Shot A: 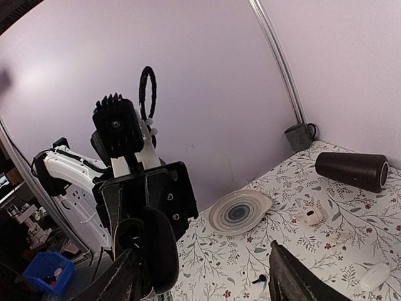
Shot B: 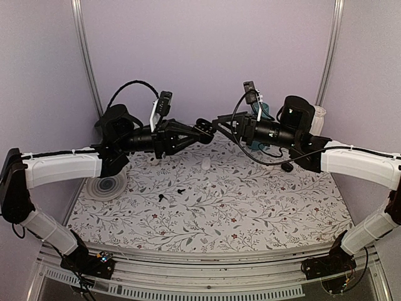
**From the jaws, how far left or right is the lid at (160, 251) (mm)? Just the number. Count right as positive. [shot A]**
-23

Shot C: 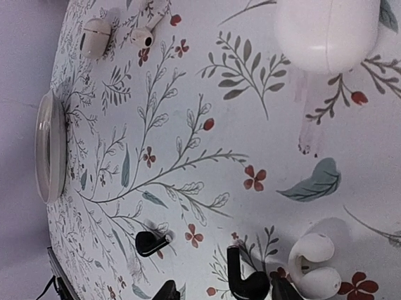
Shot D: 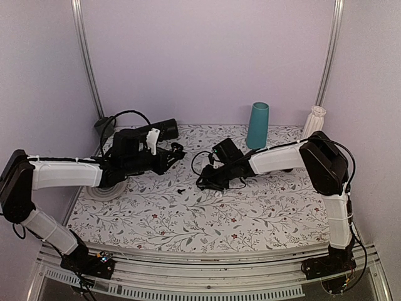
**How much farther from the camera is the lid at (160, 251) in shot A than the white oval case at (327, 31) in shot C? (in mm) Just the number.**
38

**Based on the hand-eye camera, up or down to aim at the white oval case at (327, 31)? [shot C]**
up

